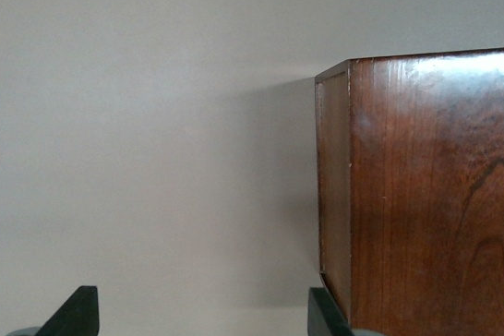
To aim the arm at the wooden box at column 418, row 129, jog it 21.6 cm right and 8.7 cm up.
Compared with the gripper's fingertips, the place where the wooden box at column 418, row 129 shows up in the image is higher.
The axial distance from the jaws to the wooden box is 22.3 cm.
